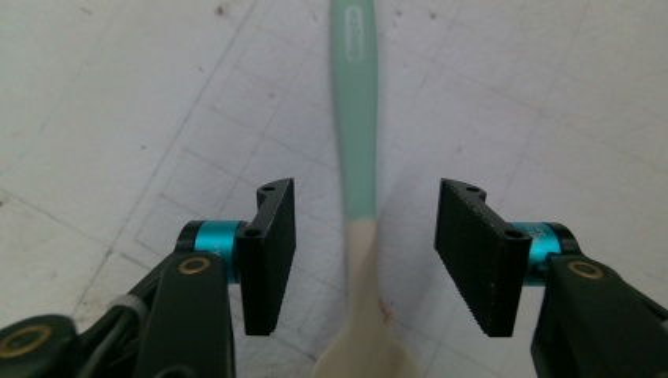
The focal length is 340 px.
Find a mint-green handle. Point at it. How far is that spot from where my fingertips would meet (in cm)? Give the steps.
Where the fingertips would meet: pixel (363, 211), depth: about 11.4 cm
Mint-green handle: pixel (353, 21), depth: about 14.3 cm
Forward = object depth - fingertip depth = 14.3 - 11.4 = 2.9 cm
Right of the fingertips: about -0.1 cm
Down from the fingertips: about -7.8 cm
Total distance = sqrt(forward^2 + right^2 + down^2) = sqrt(2.9^2 + (-0.1)^2 + (-7.8)^2) = 8.3 cm
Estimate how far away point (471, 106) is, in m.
0.138
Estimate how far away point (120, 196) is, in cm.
13.4
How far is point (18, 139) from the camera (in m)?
0.137
